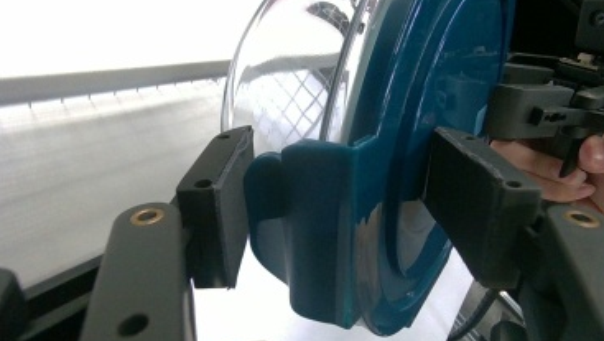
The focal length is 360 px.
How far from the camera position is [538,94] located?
0.155m

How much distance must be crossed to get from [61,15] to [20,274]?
0.319 meters

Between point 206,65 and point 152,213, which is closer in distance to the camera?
point 152,213

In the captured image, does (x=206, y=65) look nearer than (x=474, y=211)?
No

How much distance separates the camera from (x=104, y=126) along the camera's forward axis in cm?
36.4

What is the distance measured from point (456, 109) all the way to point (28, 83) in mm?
393

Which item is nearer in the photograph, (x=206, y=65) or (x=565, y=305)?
(x=565, y=305)

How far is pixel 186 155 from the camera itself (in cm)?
39.2

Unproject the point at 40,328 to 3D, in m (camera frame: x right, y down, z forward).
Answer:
(-0.045, 0.027, 0.064)

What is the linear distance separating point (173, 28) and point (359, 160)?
52.8 cm

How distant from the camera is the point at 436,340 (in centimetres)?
43.4

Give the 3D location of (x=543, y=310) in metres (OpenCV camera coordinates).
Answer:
(0.048, 0.028, 0.068)

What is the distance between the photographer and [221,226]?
0.265ft

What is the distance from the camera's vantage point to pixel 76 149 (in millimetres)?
333

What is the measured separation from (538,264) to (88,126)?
387 millimetres

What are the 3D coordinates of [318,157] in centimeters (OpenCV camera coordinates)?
(0.4, -0.3, 8.4)

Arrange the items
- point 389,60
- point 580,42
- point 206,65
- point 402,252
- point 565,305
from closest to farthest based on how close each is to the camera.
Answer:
point 565,305 → point 389,60 → point 402,252 → point 580,42 → point 206,65

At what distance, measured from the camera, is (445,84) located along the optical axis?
4.28 inches

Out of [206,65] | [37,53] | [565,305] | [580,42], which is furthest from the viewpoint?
[206,65]

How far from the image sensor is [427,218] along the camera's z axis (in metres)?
0.136

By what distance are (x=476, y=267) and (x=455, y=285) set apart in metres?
0.490

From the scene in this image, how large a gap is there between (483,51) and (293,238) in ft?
0.358

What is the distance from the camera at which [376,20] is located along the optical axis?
0.283 feet
